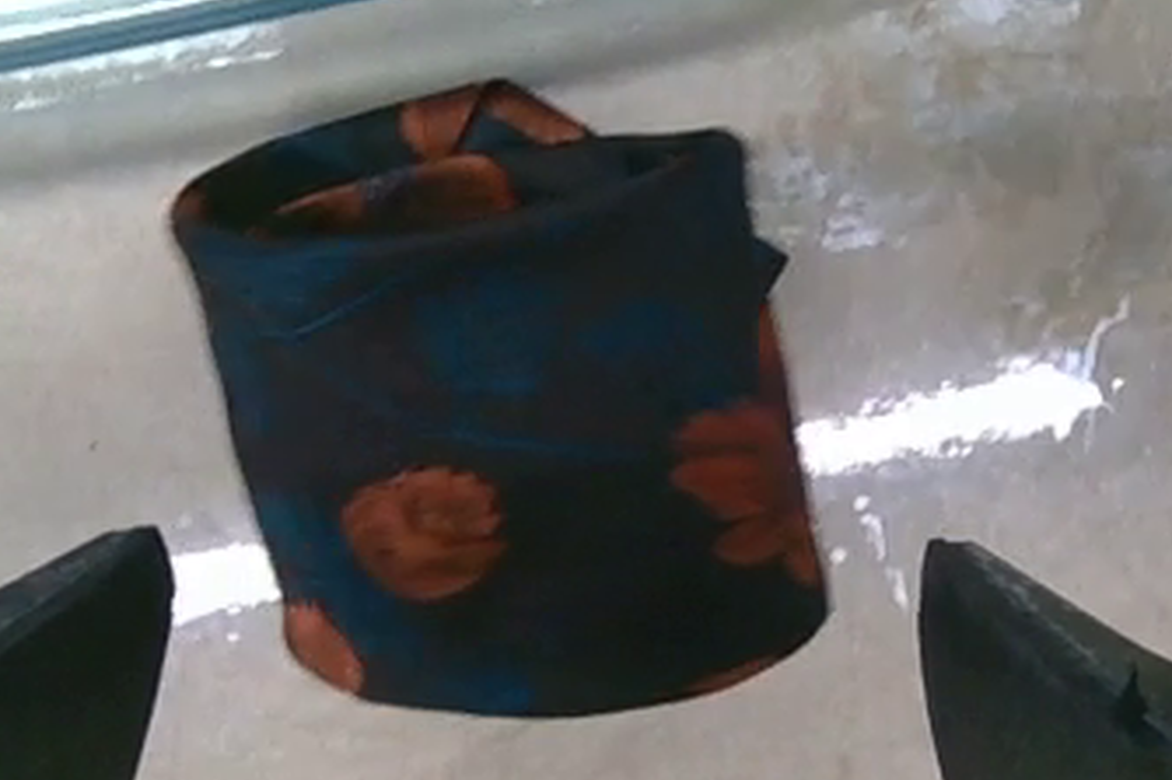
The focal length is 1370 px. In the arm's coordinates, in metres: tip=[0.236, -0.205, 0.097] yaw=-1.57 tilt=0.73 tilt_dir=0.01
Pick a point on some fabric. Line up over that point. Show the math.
Fabric: at (495, 334)
Where the gripper would land: (546, 514)
Error right in the image ≈ -0.006 m
Error up in the image ≈ 0.023 m
Image right, in the arm's axes = (cos(yaw), sin(yaw)) = (cos(-1.57), sin(-1.57)) = (0.001, -1.000)
Image up, in the arm's axes = (-sin(yaw), cos(yaw)) = (1.000, 0.001)
Move = error right · image right + error up · image up = -0.006 · (0.001, -1.000) + 0.023 · (1.000, 0.001) = (0.023, 0.006) m
Goal = tip + move = (0.236, -0.205) + (0.023, 0.006) = (0.259, -0.199) m
Length of the move = √(0.023² + 0.006²) = 0.024 m
Lined up before the move (within 0.02 m)? 0.024 ≥ 0.02, so no
